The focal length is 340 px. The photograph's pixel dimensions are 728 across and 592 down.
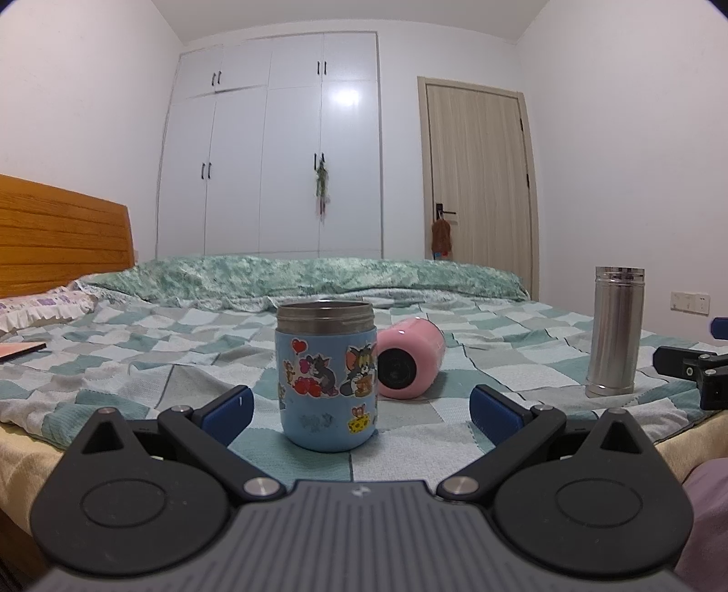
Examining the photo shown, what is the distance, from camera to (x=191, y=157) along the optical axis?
222.0 centimetres

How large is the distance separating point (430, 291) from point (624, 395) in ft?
2.889

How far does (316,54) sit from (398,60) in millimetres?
659

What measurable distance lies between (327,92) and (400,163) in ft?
2.637

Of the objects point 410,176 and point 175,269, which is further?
point 410,176

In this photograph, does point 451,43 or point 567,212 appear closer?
point 567,212

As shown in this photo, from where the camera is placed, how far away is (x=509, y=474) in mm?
64

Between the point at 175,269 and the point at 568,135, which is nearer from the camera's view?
the point at 175,269

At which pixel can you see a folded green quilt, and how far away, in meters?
(319, 278), 1.194 meters

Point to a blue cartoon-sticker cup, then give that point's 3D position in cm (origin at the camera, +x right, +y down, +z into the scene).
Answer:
(326, 376), at (-2.6, 5.2, 24.0)

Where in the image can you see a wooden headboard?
[59,228]

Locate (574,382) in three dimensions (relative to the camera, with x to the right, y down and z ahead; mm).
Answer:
(269, 99, 363)

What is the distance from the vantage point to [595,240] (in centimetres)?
175.1

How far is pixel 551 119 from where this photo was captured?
6.604 feet

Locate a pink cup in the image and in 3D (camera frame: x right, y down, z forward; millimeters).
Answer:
(410, 360), at (50, 59, 354)

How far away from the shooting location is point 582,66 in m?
1.473

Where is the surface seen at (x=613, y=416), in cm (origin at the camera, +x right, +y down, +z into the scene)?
(7.3, 3.3, 7.6)

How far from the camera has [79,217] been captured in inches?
51.01

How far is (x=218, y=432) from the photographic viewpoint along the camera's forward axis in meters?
0.106

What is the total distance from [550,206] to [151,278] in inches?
101.68

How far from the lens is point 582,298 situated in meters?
1.924
